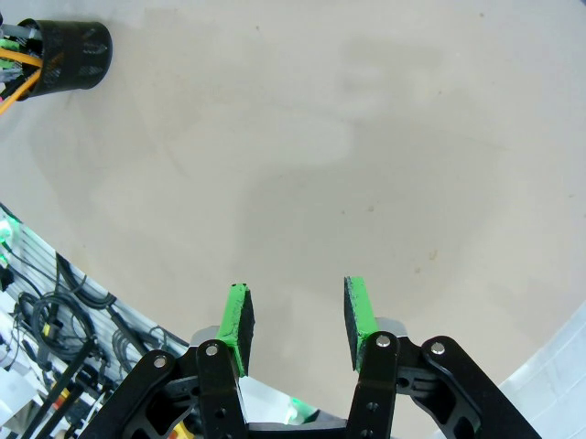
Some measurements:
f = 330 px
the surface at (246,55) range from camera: 26.6 cm.
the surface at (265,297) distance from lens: 36.5 cm.
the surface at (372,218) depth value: 30.5 cm.
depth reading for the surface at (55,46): 20.8 cm.
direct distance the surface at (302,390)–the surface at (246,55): 41.3 cm.
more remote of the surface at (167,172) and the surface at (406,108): The surface at (167,172).
